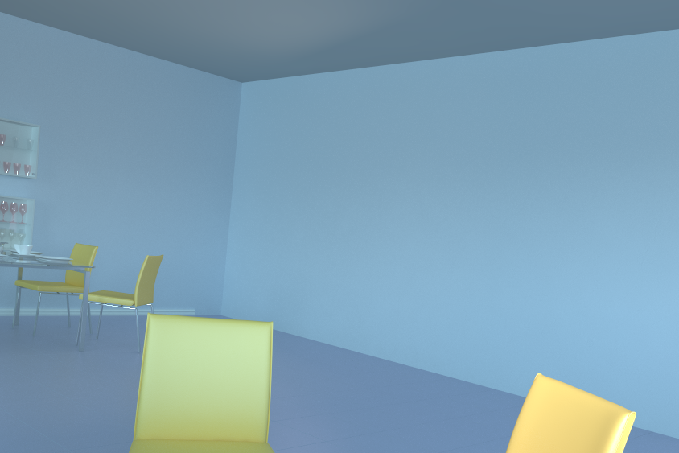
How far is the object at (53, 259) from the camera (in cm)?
507.2
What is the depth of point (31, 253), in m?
5.398
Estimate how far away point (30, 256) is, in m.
5.117
